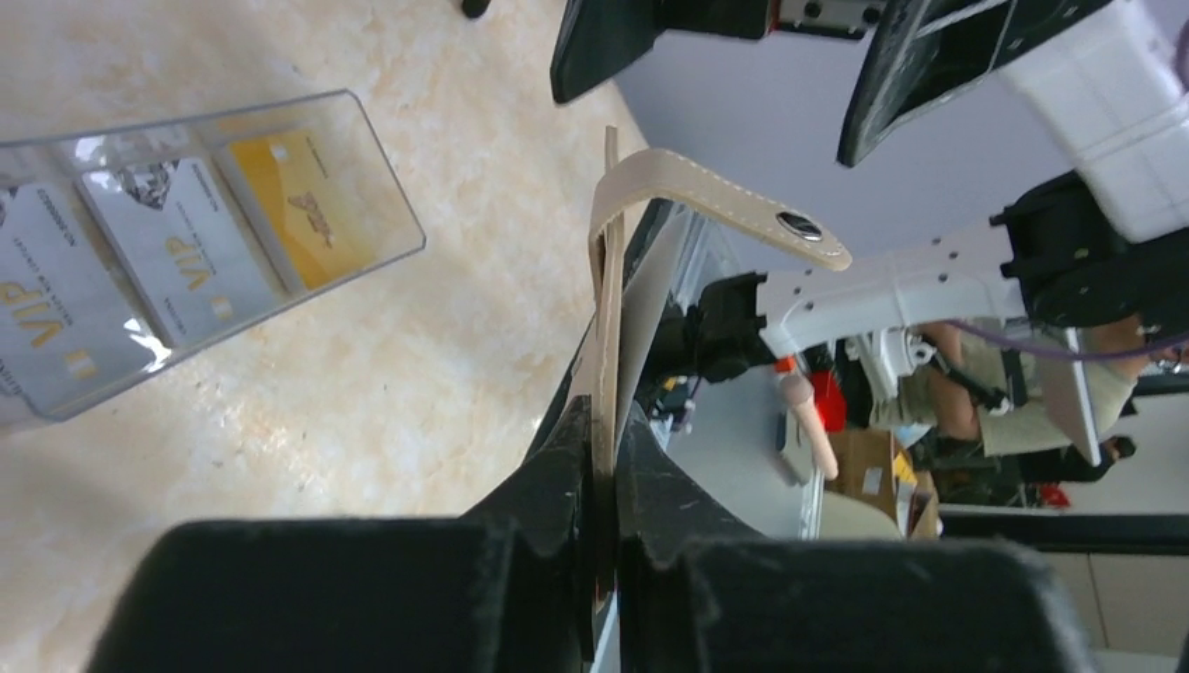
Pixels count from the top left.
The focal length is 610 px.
How long is it, the yellow-orange credit card located at <320, 251>?
[1] 55.6 centimeters
[2] 30.0 centimeters
[3] 16.2 centimeters
[4] 8.7 centimeters
4
